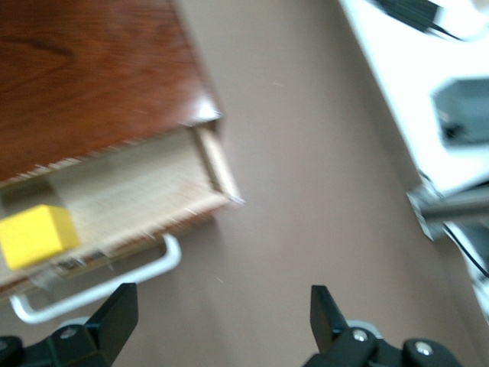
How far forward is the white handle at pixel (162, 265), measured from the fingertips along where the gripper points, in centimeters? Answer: ~14.9 centimeters.
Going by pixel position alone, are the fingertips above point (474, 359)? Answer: Yes.
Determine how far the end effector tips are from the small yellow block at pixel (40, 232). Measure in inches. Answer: ~9.2 inches.
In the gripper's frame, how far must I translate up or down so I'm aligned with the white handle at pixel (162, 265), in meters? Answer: Down by 0.045 meters.
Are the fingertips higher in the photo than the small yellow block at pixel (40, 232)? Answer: No.
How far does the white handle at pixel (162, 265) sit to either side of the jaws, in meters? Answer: Left by 0.078 meters.
